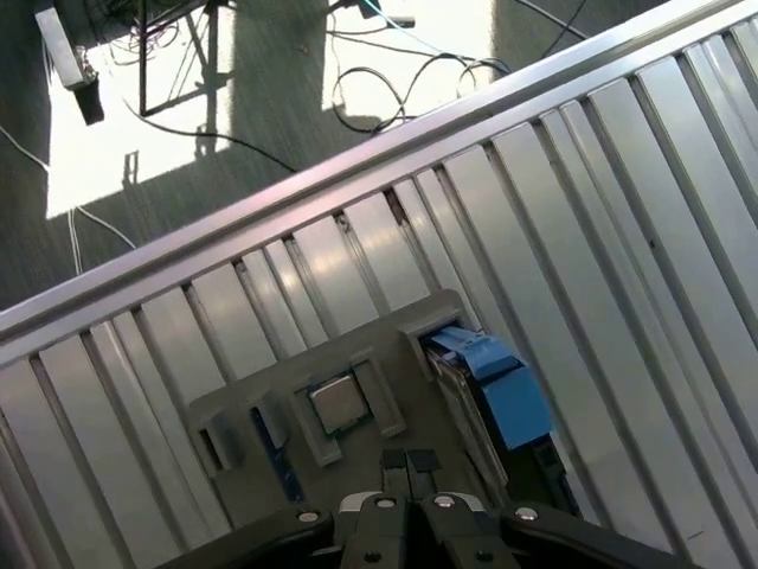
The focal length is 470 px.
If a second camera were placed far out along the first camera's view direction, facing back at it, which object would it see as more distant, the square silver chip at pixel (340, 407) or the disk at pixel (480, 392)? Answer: the disk
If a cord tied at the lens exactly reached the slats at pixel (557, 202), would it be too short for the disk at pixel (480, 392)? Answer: no
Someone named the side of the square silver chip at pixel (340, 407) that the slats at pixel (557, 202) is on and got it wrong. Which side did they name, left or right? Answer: left
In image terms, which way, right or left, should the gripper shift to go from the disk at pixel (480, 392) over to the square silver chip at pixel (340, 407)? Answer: left
